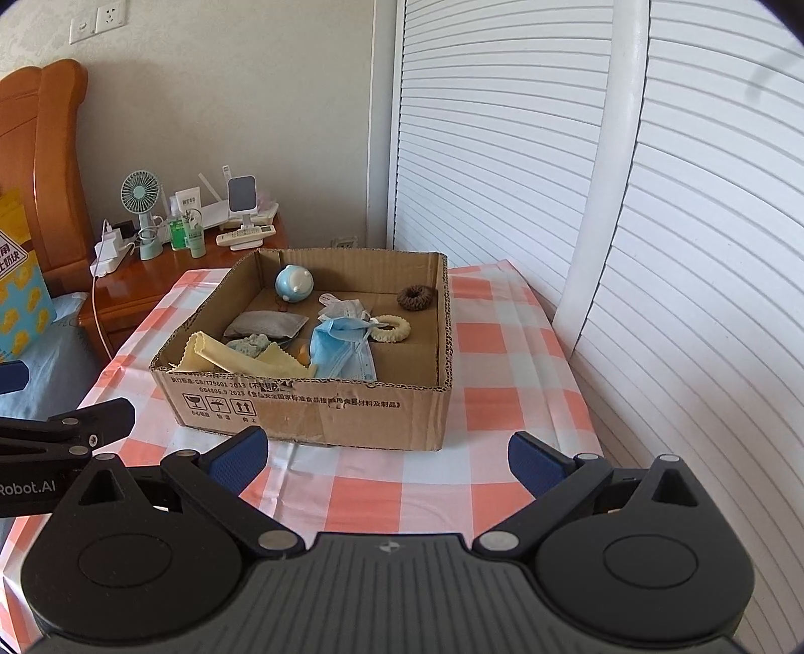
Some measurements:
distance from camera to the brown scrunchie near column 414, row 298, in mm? 445
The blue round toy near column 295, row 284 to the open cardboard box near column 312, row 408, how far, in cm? 20.4
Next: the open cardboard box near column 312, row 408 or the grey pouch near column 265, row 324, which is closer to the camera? open cardboard box
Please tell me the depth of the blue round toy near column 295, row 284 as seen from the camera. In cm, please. 43.3
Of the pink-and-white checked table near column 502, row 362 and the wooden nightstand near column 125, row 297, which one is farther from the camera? wooden nightstand
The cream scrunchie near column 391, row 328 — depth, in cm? 42.4
